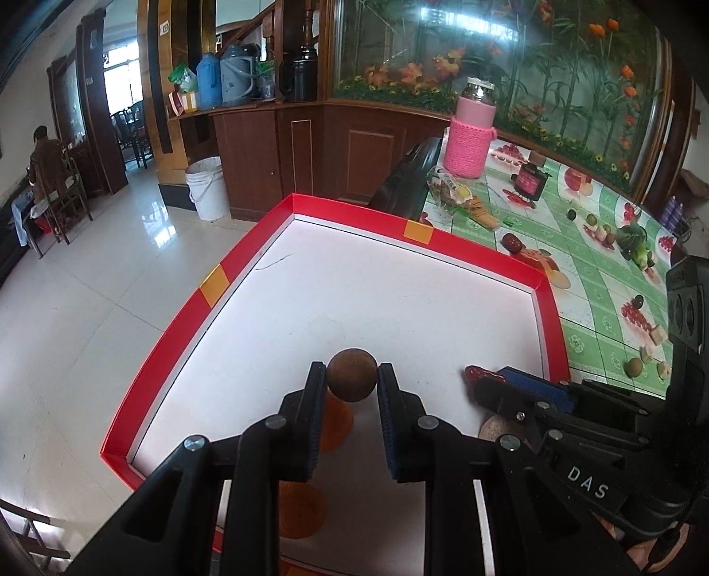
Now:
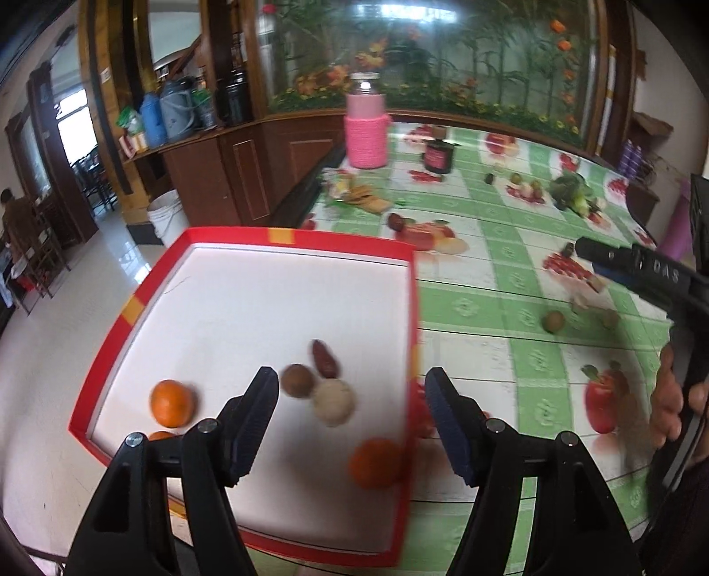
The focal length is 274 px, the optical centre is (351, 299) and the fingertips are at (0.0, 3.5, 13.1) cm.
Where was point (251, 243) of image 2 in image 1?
[374, 231]
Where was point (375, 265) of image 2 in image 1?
[505, 287]
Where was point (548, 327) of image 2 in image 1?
[629, 372]
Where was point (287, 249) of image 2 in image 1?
[417, 248]
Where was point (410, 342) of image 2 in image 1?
[552, 374]
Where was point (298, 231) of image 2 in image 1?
[436, 231]
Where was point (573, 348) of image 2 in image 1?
[643, 393]
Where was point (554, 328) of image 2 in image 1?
[635, 373]
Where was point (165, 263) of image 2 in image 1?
[262, 231]
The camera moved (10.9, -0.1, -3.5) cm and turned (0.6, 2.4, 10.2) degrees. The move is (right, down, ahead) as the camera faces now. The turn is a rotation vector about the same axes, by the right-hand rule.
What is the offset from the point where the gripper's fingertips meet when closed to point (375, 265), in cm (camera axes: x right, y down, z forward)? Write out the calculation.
In image 1: (505, 287)
Lens distortion: too large to triangulate
Estimated depth ≈ 27.1 cm
Right of the camera = (x - centre x) · depth / focal length = (375 - 351) · 27.1 / 274 = 2.4 cm
Down from the camera = (y - centre y) · depth / focal length = (265 - 299) · 27.1 / 274 = -3.4 cm
Offset = (right, down, depth) - fingertips = (2.4, -3.4, 27.1) - (0.0, 3.5, 13.1) = (2.4, -6.9, 14.0) cm
Between the fingers? no
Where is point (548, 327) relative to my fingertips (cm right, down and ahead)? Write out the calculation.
In image 1: (629, 372)
Lens distortion: too large to triangulate
Estimated depth ≈ 21.0 cm
Right of the camera ≈ 18.6 cm
Down from the camera ≈ 2.7 cm
Offset = (right, down, depth) - fingertips = (18.6, 2.7, 21.0) - (0.0, 3.5, 13.1) = (18.6, -0.8, 7.9) cm
Between the fingers? no
